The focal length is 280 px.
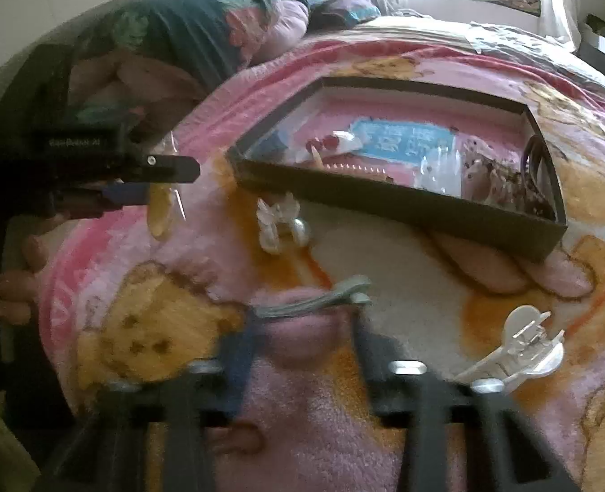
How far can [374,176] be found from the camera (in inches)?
8.56

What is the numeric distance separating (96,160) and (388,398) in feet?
0.51

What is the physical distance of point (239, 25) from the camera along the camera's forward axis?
1.426ft

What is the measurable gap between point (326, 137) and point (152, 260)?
0.677 feet

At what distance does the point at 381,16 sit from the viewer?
115.0 centimetres

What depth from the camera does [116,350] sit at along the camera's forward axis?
0.568 feet

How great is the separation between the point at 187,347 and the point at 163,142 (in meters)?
0.39

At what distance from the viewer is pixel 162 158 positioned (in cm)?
14.6

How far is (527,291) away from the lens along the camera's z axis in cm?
14.0

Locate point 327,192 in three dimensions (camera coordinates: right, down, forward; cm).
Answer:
(2.0, -4.3, 21.6)

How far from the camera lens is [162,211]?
0.16 meters

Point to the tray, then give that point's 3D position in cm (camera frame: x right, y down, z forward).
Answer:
[399,207], at (7.0, -2.8, 19.0)

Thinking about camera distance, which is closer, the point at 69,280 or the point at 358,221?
the point at 358,221

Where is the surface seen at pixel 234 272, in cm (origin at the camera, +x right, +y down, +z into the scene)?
(-5.1, 2.0, 20.2)

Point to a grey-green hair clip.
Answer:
[318,303]

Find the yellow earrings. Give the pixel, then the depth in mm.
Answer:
(160, 212), 160 mm

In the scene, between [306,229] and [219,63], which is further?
[219,63]

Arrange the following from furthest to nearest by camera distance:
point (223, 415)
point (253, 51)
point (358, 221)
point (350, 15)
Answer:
1. point (350, 15)
2. point (253, 51)
3. point (358, 221)
4. point (223, 415)

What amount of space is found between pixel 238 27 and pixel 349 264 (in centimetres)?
56.3

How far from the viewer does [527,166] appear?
16.9cm

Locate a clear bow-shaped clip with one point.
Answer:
(278,221)
